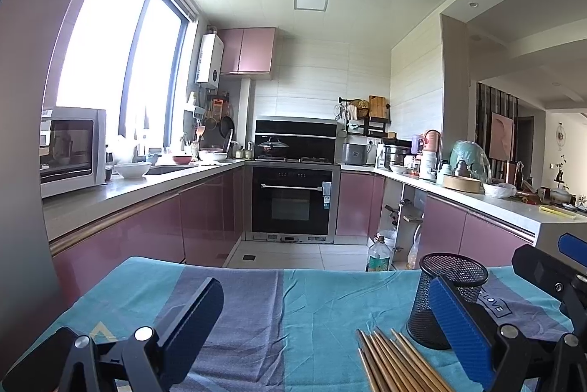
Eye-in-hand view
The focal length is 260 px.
Looking through the camera, the oven @ column 293, row 199 is about 7.8 feet away.
The plastic bottle @ column 379, row 252 lies at roughly 6.0 feet from the camera.
Edge to edge, the oven @ column 293, row 199 spans 2.7 feet.
